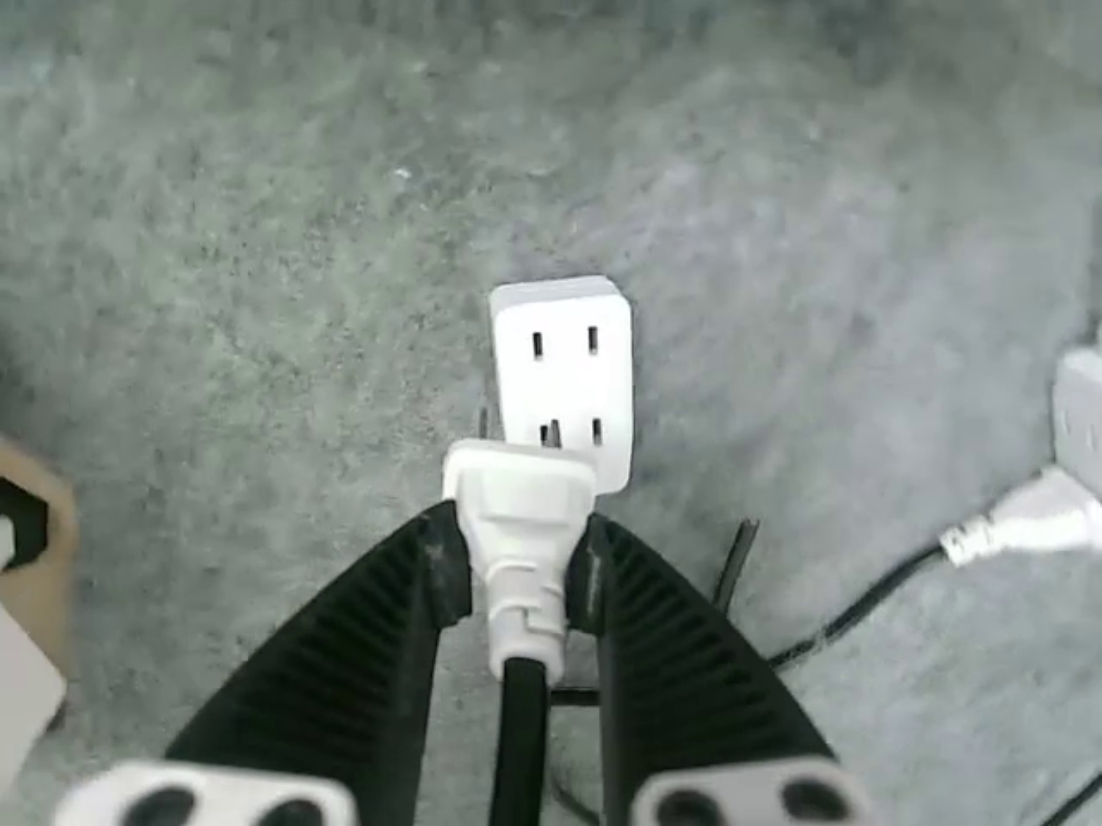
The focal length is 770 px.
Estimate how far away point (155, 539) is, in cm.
19.1
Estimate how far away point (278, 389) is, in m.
0.182
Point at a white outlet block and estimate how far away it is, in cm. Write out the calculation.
Position in the image: (560, 362)
Edges: (498, 384), (632, 384)
Apparent span = 632 - 498 = 134 px
True span: about 3.0 cm
Distance from the camera = focal length * true span / apparent span = 770 * 3.0 / 134 = 17.2 cm
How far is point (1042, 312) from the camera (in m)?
0.205
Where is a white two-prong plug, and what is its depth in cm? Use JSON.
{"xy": [517, 510], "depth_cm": 13.1}
